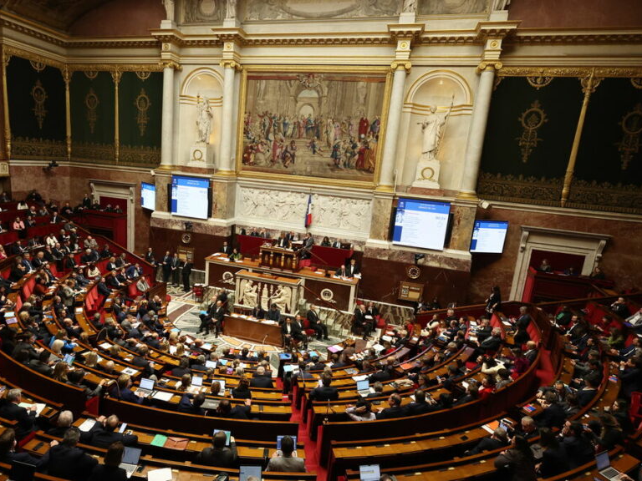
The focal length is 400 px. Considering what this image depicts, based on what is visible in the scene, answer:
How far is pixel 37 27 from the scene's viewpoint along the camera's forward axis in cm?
1723

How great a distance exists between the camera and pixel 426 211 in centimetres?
1634

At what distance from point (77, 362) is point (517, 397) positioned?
28.7 feet

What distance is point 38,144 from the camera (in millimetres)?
18409

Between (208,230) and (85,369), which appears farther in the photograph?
(208,230)

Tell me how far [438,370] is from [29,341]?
8.81 meters

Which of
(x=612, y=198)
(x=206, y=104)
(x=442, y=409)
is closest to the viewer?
(x=442, y=409)

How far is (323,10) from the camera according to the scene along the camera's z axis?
17.1 m

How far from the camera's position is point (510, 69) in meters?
15.9

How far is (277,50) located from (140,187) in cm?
951

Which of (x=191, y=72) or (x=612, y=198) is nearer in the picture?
(x=612, y=198)

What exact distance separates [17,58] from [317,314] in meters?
17.7

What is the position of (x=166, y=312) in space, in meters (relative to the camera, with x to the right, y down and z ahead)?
(-5.83, 2.73, 14.44)

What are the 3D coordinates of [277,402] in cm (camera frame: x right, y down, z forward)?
(-82, 300, 730)

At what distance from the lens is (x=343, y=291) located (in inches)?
626

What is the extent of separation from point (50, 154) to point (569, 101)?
23280 mm

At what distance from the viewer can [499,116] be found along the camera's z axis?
1629 centimetres

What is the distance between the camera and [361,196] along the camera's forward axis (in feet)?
58.0

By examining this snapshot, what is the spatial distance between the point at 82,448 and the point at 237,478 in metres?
2.10

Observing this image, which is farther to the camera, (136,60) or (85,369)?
(136,60)

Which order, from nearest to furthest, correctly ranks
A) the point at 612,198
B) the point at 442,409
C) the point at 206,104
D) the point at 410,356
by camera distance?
the point at 442,409 < the point at 410,356 < the point at 612,198 < the point at 206,104

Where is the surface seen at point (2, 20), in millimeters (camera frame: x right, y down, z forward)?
(-13551, -9392, 15645)

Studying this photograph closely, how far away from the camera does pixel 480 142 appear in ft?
52.8
